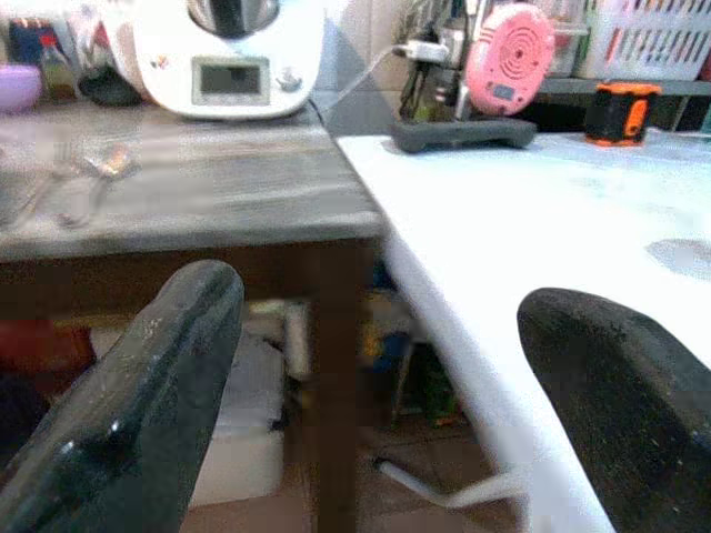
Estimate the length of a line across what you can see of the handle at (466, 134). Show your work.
Physical span ≈ 21.4 cm
Edge pixels: (392, 137), (536, 133)
Apparent span = √((536 - 392)² + (137 - 133)²) = 144 px
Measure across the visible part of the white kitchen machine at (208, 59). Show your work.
Physical span ≈ 29.4 cm
Edge pixels: (137, 59), (319, 59)
Apparent span = 319 - 137 = 182 px
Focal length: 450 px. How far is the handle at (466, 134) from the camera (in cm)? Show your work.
Distance from the camera = focal length × physical span / apparent span = 450 × 21.4 / 144 = 66.9 cm
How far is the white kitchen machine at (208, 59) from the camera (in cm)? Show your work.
Distance from the camera = focal length × physical span / apparent span = 450 × 29.4 / 182 = 72.7 cm
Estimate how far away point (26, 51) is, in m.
0.842
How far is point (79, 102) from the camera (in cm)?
88.7
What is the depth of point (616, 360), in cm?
7.1
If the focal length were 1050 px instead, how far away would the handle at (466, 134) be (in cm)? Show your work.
Distance from the camera = focal length × physical span / apparent span = 1050 × 21.4 / 144 = 156.0 cm
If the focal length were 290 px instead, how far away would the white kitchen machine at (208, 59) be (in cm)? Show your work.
Distance from the camera = focal length × physical span / apparent span = 290 × 29.4 / 182 = 46.8 cm
